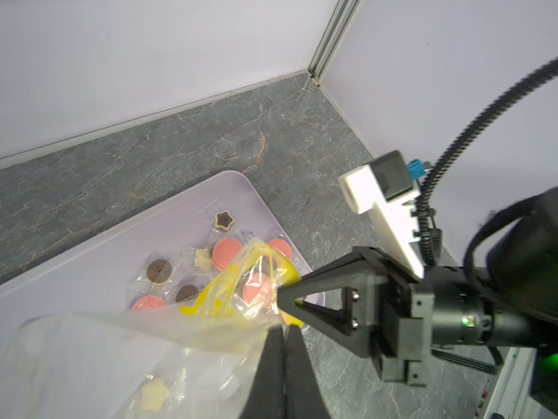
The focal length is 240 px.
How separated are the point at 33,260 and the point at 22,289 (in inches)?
1.31

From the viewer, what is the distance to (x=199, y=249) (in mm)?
356

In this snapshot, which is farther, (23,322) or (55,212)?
(55,212)

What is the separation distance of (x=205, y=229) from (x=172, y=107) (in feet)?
0.770

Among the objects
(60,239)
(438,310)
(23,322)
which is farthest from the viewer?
(60,239)

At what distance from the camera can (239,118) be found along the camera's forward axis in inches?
18.69

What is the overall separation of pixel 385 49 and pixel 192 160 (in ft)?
1.480

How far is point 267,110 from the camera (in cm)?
50.8

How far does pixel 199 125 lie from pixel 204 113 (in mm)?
30

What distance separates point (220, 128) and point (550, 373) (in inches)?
18.68

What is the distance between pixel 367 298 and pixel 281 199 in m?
0.289

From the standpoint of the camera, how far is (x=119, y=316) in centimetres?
29.8

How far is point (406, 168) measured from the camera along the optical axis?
0.151m

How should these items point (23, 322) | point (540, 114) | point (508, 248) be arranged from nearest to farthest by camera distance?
point (508, 248), point (23, 322), point (540, 114)

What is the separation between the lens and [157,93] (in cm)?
40.7

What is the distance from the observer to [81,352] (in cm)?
27.5

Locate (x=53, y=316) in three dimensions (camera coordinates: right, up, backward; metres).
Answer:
(-0.263, -0.116, -0.278)

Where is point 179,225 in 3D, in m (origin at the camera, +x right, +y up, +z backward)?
(-0.150, -0.023, -0.358)

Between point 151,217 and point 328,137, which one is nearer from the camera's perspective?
point 151,217

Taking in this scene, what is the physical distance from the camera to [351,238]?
453 millimetres

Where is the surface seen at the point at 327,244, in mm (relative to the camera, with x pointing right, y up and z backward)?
(88, -60, -432)

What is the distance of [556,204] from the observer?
0.383 feet

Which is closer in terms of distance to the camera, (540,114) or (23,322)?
(23,322)
